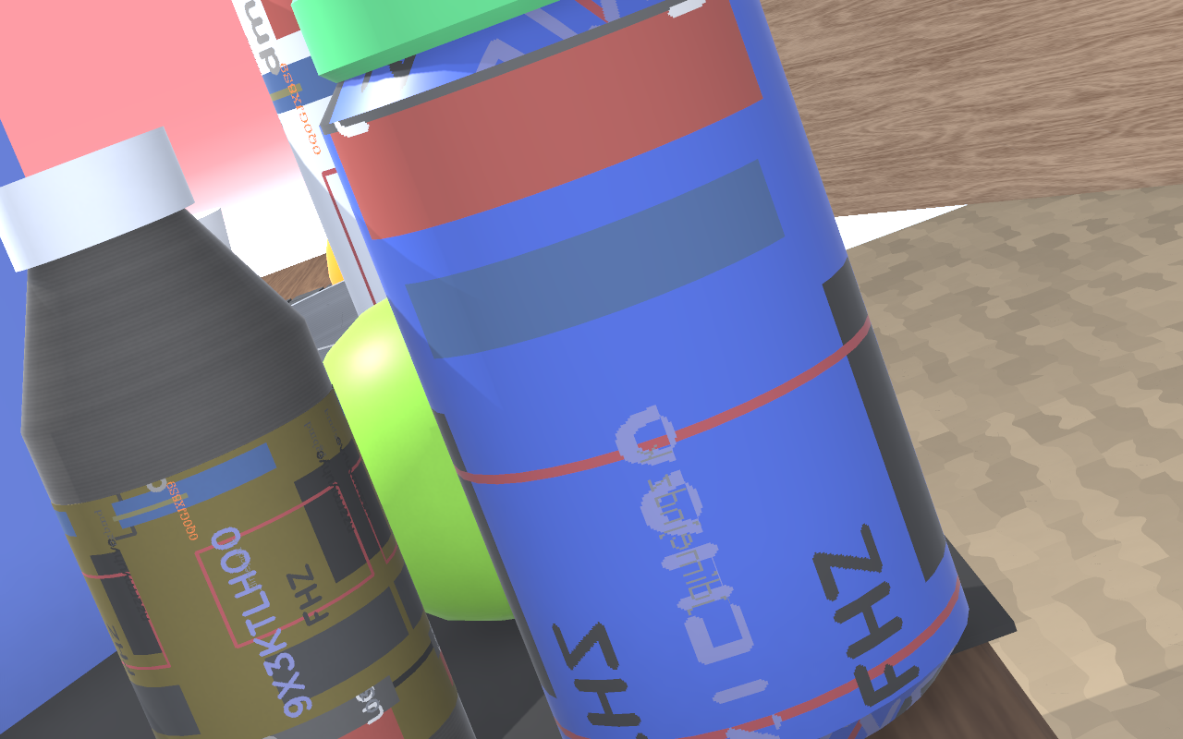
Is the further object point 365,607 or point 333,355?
point 333,355

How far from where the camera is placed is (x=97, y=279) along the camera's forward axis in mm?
284

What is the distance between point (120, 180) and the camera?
28.5 cm

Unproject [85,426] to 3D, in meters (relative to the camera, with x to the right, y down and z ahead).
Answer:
(-0.076, 0.009, 0.281)

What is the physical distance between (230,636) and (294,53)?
0.182 meters

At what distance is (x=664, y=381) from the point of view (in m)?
0.260

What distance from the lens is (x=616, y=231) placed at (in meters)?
0.256

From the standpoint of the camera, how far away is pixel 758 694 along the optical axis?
270 mm

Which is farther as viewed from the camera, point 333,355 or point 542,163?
point 333,355

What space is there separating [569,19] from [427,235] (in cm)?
3.6

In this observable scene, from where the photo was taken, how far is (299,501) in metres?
0.289

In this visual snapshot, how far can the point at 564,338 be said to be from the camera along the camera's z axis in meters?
0.260

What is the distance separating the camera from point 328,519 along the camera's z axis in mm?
293

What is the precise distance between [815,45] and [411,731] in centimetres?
513.3

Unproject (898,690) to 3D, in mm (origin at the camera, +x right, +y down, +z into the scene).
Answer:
(45, 47, 275)

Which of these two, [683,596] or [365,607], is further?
[365,607]

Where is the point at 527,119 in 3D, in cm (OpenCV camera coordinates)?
(-0.9, -3.4, 25.3)

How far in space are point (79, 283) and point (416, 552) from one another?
0.103m

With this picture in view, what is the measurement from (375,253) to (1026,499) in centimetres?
252.8

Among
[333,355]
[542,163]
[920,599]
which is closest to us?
[542,163]

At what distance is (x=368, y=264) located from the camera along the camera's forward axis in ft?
1.447

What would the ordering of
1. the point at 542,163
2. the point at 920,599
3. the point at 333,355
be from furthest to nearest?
1. the point at 333,355
2. the point at 920,599
3. the point at 542,163

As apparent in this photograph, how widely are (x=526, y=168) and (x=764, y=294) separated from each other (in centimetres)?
3.8
